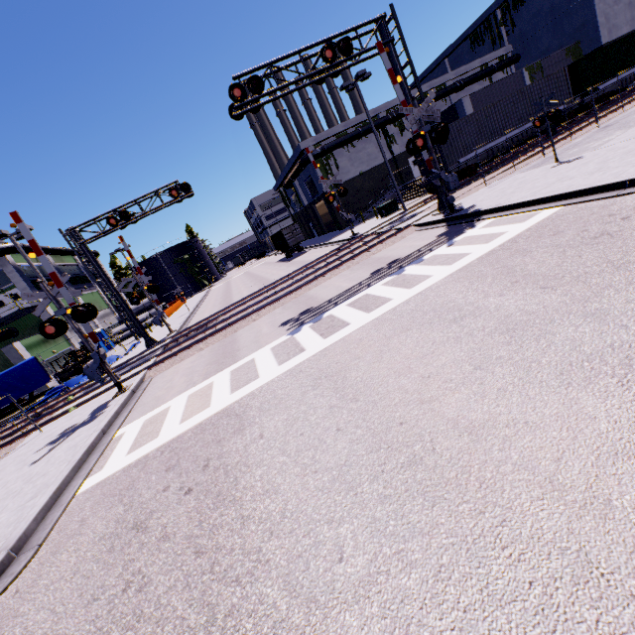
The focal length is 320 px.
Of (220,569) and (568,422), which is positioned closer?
(568,422)

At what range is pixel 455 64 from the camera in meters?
48.3

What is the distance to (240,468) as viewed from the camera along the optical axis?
504cm

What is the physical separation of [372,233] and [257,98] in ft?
36.9

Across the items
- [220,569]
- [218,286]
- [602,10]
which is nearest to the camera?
[220,569]

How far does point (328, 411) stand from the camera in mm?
5340

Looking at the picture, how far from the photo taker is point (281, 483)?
4.30 metres

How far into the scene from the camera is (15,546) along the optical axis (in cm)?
570

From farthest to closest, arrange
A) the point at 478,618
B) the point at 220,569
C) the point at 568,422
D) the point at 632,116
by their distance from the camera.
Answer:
the point at 632,116 → the point at 220,569 → the point at 568,422 → the point at 478,618

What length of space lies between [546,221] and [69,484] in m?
13.8

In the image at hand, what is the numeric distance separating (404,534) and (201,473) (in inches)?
149

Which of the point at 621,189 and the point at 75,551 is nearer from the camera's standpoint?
the point at 75,551

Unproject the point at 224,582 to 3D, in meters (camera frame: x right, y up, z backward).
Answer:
(-0.98, -2.80, -3.36)

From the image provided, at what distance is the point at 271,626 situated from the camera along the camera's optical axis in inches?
109

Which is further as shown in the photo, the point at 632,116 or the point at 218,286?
the point at 218,286

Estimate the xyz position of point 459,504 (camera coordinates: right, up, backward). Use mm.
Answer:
(1326, -1742, -2957)

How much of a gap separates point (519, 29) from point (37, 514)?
59.1 metres

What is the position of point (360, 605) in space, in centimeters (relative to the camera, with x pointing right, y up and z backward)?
(35, -236, -260)

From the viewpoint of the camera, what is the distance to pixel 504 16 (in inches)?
1553

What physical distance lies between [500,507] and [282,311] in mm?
12007

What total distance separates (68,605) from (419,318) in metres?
7.15

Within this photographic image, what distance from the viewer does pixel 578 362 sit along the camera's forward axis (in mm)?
3809

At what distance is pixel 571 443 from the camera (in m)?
2.99
